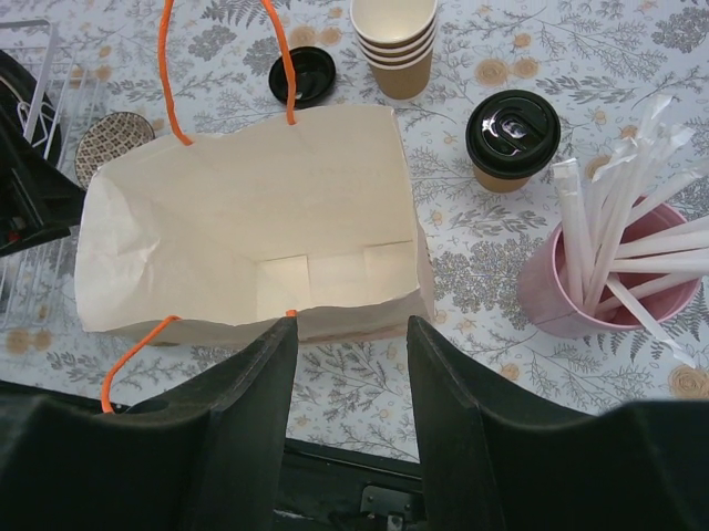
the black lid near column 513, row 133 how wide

That'd be about 86 millimeters.

